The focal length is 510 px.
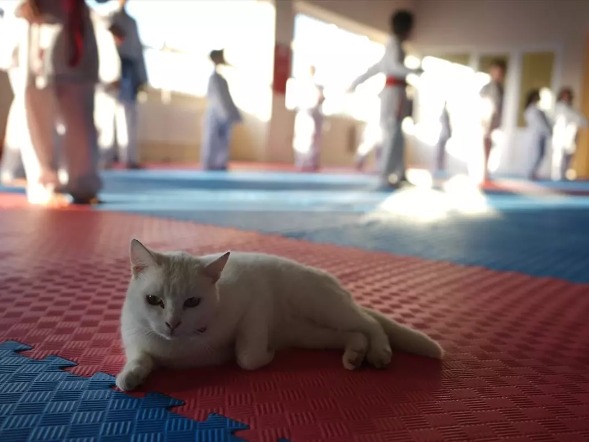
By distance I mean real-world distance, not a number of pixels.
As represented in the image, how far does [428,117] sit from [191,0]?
31.3ft

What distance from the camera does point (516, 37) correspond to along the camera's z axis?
13268 millimetres

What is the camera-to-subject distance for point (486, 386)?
1192 millimetres

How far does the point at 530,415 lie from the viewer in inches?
41.5

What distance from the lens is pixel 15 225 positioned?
9.43 ft

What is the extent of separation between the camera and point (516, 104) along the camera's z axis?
13.6m

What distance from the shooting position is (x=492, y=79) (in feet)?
25.2

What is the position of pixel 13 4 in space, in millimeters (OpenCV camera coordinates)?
(-1771, -1367, 3284)

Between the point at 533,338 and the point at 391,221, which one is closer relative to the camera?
the point at 533,338

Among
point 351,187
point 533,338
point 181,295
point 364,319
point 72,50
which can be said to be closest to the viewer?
point 181,295

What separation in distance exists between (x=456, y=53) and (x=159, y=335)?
14.8m

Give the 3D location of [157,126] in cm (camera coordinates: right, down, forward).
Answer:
(-258, -178, 974)

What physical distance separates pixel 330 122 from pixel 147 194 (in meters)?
9.19

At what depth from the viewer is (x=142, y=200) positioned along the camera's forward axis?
13.7ft

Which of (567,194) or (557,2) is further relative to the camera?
(557,2)

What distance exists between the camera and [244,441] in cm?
90

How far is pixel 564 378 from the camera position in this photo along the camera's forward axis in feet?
4.11

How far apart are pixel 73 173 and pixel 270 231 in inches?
60.1

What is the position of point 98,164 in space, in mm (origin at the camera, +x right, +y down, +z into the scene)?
(-1432, -410, 3794)

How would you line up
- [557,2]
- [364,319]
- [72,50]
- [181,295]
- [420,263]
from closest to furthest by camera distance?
[181,295] → [364,319] → [420,263] → [72,50] → [557,2]

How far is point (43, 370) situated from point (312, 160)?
922 cm

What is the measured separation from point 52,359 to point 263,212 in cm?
276

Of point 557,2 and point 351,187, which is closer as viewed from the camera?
point 351,187
